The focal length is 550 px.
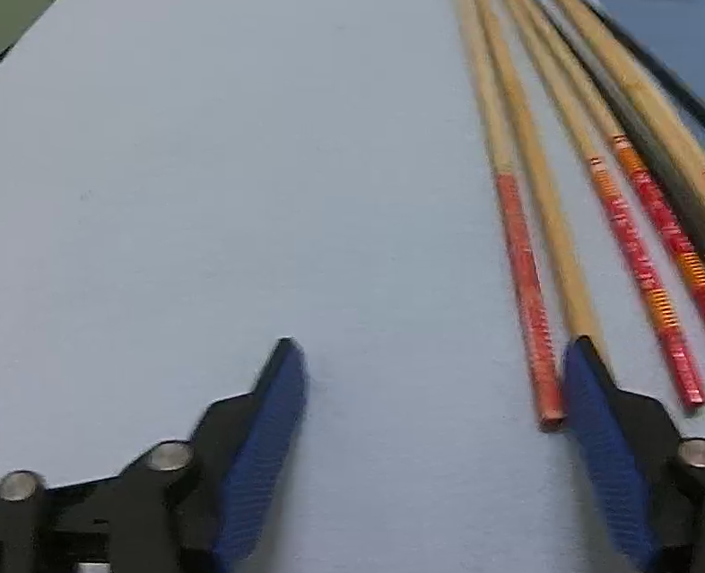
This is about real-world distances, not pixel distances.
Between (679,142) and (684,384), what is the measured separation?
3.89 inches

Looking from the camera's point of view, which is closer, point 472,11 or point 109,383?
point 109,383

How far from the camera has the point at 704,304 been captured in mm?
129

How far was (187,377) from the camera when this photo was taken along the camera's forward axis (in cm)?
13.1

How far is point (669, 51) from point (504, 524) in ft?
0.736

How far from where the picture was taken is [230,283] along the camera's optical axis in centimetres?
14.7

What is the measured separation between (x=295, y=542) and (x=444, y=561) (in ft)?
0.100

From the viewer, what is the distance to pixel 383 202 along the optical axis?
161 millimetres

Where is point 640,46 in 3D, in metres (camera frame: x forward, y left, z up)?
(0.207, -0.130, 0.107)

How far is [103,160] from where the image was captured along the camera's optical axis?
0.181 metres

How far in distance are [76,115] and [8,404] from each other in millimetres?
125

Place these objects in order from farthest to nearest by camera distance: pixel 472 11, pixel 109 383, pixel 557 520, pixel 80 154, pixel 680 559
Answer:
pixel 472 11
pixel 80 154
pixel 109 383
pixel 557 520
pixel 680 559

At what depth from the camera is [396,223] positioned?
0.156 metres

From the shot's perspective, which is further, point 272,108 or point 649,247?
point 272,108

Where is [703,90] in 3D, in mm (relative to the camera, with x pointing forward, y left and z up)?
(191, -151, 82)

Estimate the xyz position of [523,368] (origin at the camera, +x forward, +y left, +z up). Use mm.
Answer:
(127, -40, -21)

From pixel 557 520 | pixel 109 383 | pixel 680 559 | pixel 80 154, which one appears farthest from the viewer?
pixel 80 154

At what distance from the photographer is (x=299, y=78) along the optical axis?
0.662 feet

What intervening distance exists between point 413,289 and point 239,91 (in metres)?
0.111

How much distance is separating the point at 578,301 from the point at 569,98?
9.2cm

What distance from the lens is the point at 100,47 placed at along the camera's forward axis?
230 millimetres

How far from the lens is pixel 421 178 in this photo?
166 millimetres

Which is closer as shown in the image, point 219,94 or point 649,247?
point 649,247
